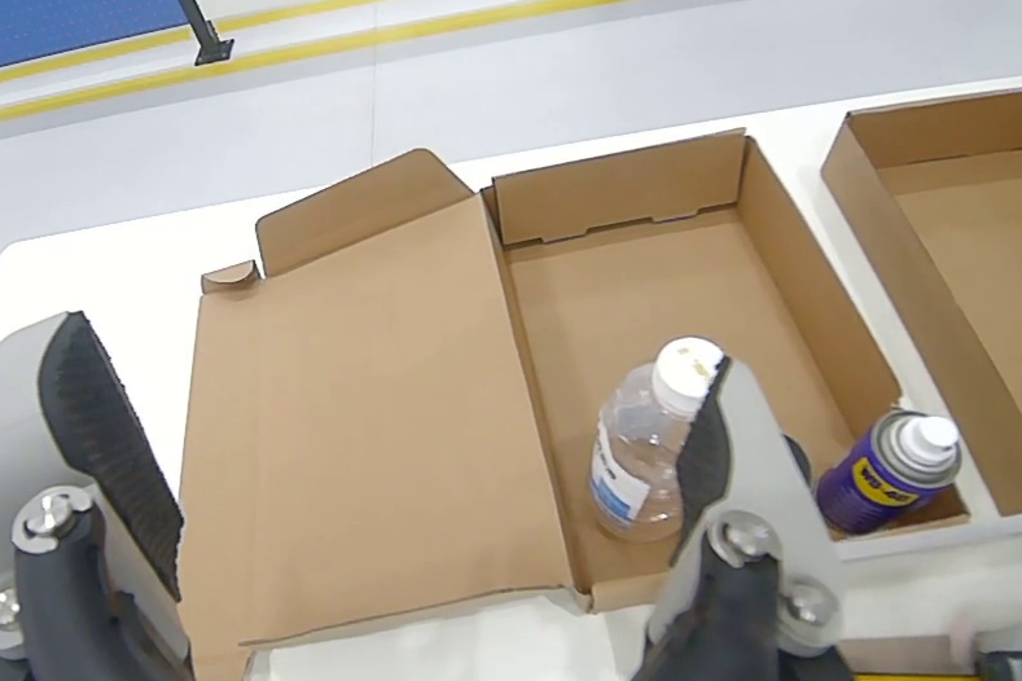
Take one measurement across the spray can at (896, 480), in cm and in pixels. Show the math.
Real size ≈ 4.5 cm
Edge pixels: (861, 436), (917, 507)
Apparent size = √((917 − 861)² + (507 − 436)²) = 90 px
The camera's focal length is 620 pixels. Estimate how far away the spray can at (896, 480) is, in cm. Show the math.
Depth = focal length × real size ÷ apparent size = 620 × 4.5 ÷ 90 = 31.0 cm
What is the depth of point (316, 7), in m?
2.282
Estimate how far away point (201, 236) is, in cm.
61.3
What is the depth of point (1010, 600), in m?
0.346
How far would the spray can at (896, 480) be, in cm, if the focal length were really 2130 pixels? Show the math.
Depth = focal length × real size ÷ apparent size = 2130 × 4.5 ÷ 90 = 106.5 cm
